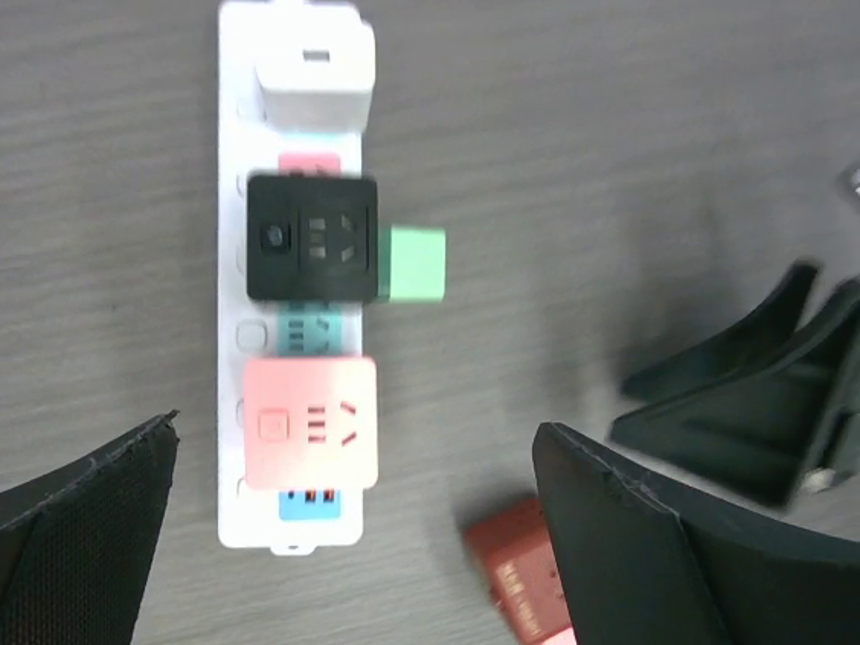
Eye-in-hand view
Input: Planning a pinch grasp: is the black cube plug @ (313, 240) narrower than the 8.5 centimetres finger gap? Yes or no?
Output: Yes
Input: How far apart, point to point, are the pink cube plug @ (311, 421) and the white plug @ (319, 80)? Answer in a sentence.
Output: The distance is about 15.5 centimetres.
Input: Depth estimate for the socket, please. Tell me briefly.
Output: About 32.0 centimetres from the camera.
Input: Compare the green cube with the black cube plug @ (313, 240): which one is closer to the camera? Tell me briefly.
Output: Should be the black cube plug.
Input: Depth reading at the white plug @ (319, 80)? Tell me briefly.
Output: 27.2 centimetres from the camera.
